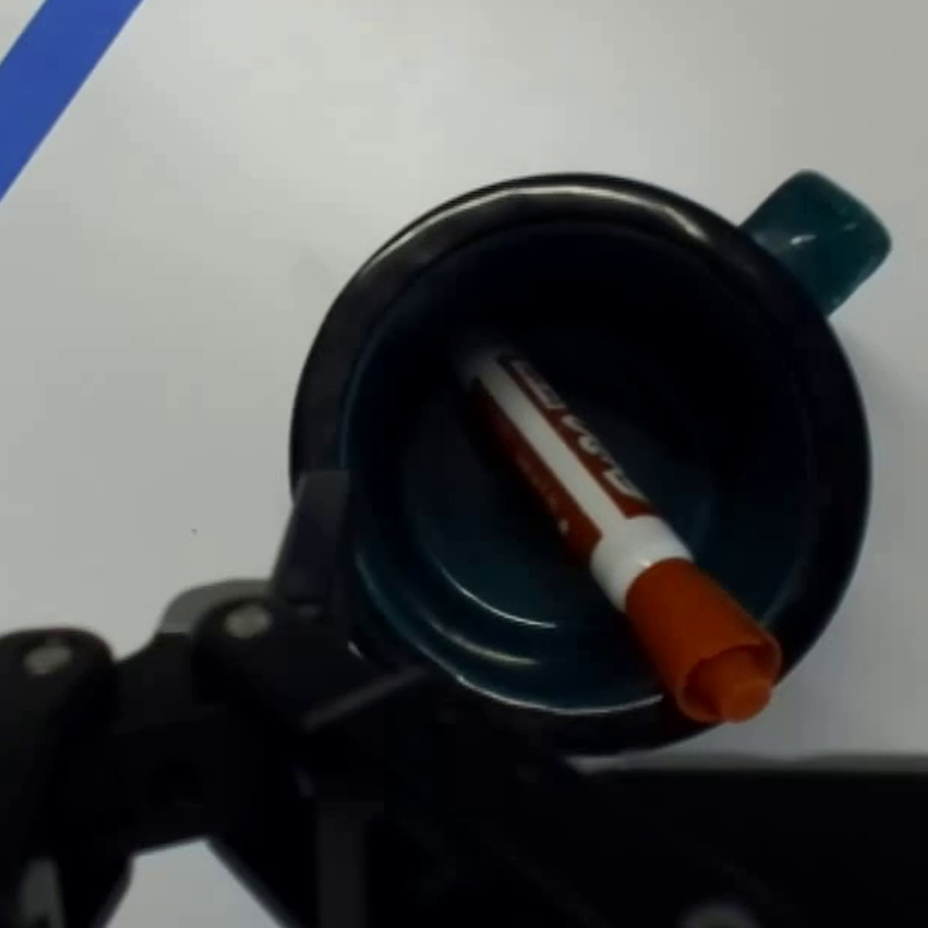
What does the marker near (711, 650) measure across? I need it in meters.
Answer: 0.017 meters.
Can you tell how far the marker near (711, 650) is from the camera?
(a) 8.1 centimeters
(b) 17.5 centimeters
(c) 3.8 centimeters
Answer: (b) 17.5 centimeters
